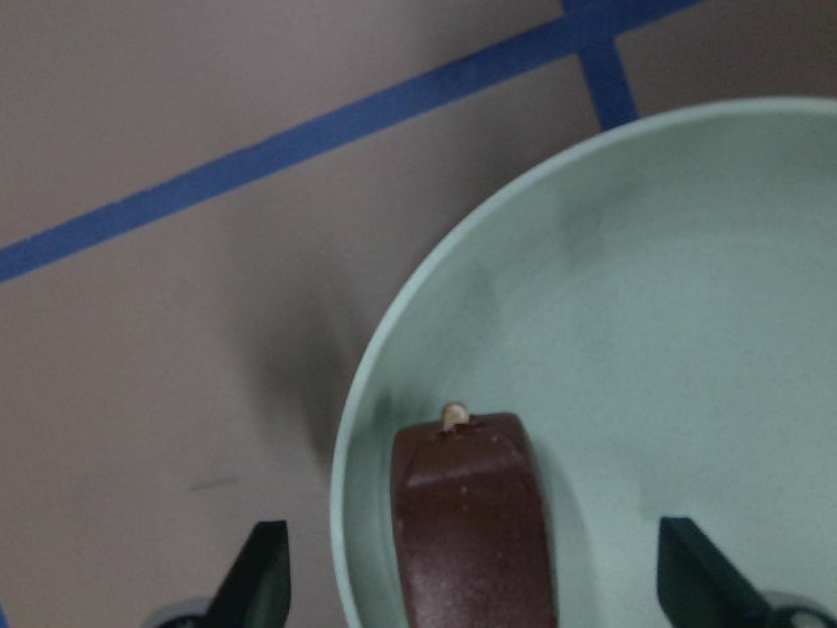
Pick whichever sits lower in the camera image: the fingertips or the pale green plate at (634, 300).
The fingertips are lower in the camera image.
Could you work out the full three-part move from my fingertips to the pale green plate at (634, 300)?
Roughly 1.7 inches right, 2.4 inches up and 0.2 inches forward.
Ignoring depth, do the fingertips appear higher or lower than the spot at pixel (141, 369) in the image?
The fingertips are lower in the image.
